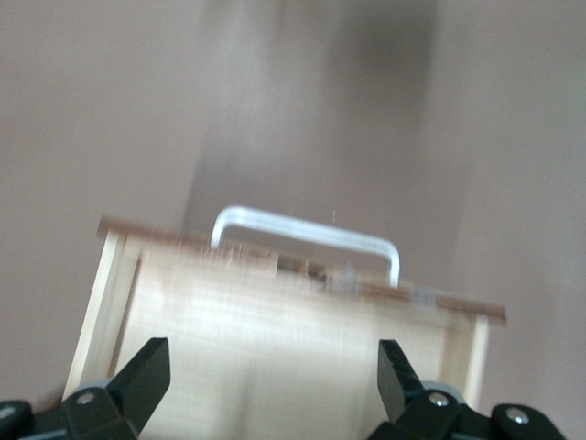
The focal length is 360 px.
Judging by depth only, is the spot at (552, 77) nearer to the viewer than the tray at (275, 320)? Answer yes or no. no
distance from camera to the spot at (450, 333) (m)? 0.317 metres
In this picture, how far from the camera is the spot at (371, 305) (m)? 0.315 metres
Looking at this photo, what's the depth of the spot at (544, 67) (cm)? 48.2 centimetres
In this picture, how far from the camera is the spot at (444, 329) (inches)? 12.5 inches
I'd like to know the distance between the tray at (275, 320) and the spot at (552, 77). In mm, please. 496 millimetres
